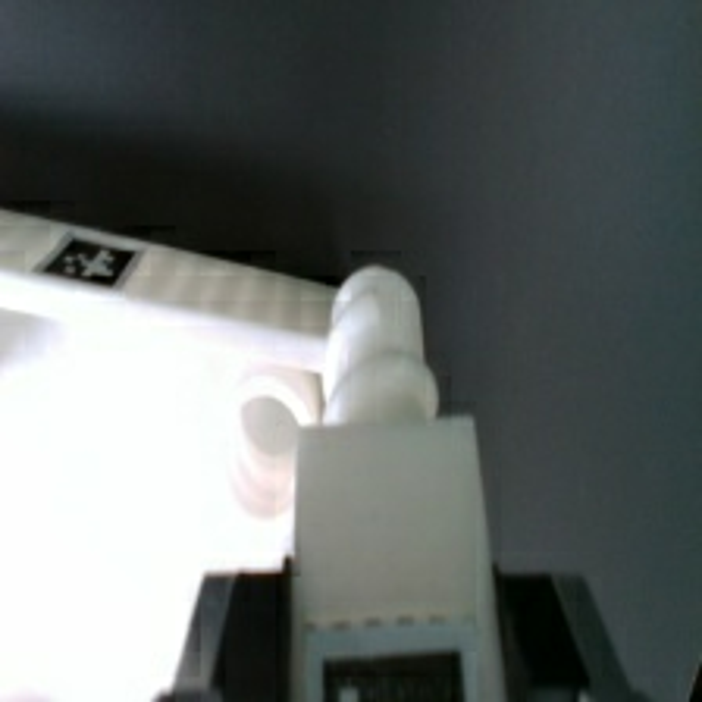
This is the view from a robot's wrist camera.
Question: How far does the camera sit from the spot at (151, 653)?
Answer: 7.9 inches

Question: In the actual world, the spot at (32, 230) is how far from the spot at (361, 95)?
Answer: 4.2 inches

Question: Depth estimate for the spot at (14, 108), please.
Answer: 6.2 inches

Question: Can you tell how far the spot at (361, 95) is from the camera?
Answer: 6.4 inches

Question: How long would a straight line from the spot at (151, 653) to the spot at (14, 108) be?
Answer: 4.9 inches

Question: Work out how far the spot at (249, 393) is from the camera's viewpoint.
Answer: 7.0 inches

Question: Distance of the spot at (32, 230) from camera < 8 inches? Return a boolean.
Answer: true

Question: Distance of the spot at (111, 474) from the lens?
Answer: 7.2 inches

